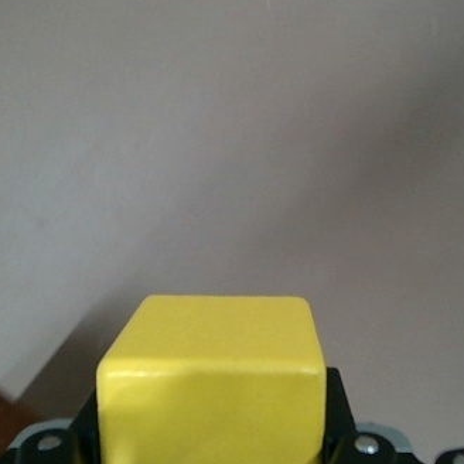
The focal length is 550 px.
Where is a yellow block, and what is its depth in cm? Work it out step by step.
Location: (210, 384)
Opposite edges: (99, 415), (323, 415)
Apparent span = 323 − 99 = 224 px
Actual span ≈ 5.0 cm
Depth = focal length × actual span / apparent span = 550 × 5.0 / 224 = 12.3 cm
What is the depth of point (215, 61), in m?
0.47
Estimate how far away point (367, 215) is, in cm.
49.3
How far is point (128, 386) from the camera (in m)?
0.12
